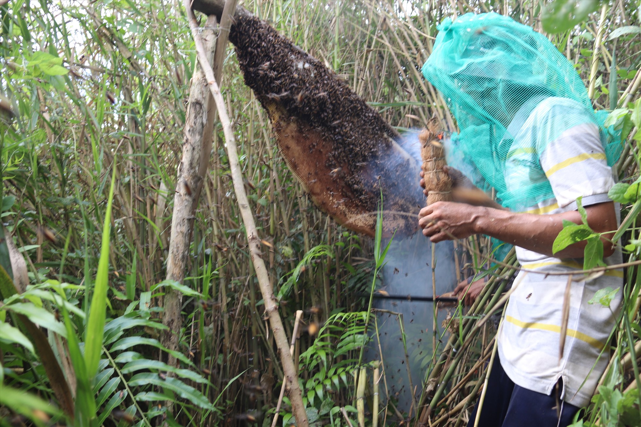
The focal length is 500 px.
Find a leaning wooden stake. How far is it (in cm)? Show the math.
Position in the image: (187, 195)
Endpoints: (169, 361), (210, 18)
Apparent span = √((210 - 169)² + (361 - 18)²) = 345 px
Physical span ≈ 88.1 cm
Depth = focal length × physical span / apparent span = 500 × 88.1 / 345 = 127.7 cm
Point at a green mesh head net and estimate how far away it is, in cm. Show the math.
Position in the image: (503, 101)
Endpoints: (468, 15), (547, 197)
Apparent span = √((547 - 468)² + (197 - 15)²) = 198 px
Physical span ≈ 47.3 cm
Depth = focal length × physical span / apparent span = 500 × 47.3 / 198 = 119.4 cm
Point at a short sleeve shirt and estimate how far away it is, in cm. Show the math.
Position in the image: (544, 290)
Endpoints: (564, 400), (567, 100)
Apparent span = √((567 - 564)² + (400 - 100)²) = 300 px
Physical span ≈ 62.7 cm
Depth = focal length × physical span / apparent span = 500 × 62.7 / 300 = 104.5 cm
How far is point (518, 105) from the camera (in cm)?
117.7
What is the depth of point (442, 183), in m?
1.20
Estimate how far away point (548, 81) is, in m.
1.14
